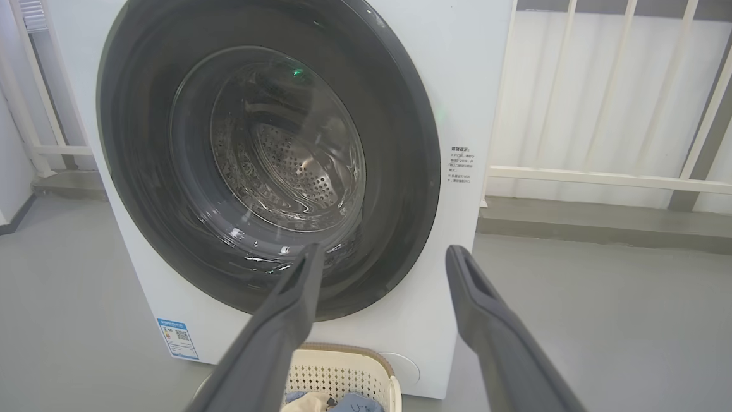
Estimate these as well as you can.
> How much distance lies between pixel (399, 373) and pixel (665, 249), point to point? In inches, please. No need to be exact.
48 inches.
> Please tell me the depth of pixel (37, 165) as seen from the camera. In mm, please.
1704 millimetres.
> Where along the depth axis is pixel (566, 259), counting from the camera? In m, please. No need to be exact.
1.06 metres.
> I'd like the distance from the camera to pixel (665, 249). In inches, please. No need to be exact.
44 inches.
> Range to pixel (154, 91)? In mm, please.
425 millimetres.
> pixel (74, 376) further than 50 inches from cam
Nope.
